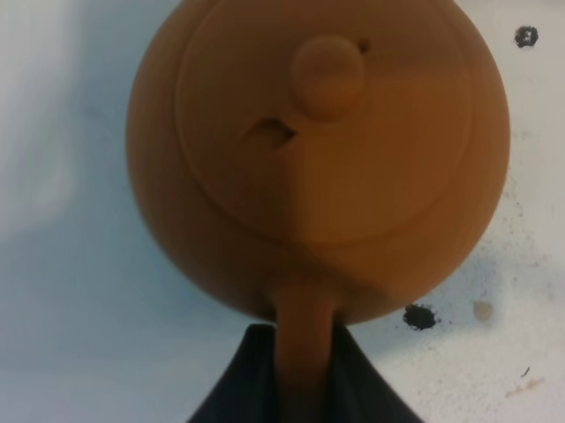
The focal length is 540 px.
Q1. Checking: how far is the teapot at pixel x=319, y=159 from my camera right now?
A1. about 107 millimeters

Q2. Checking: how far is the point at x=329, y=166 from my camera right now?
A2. about 108 millimeters

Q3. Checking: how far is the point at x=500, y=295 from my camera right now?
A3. about 167 millimeters

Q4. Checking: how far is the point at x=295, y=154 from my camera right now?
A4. about 107 millimeters

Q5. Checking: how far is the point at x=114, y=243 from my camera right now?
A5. about 167 millimeters

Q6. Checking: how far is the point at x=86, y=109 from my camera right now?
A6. about 169 millimeters

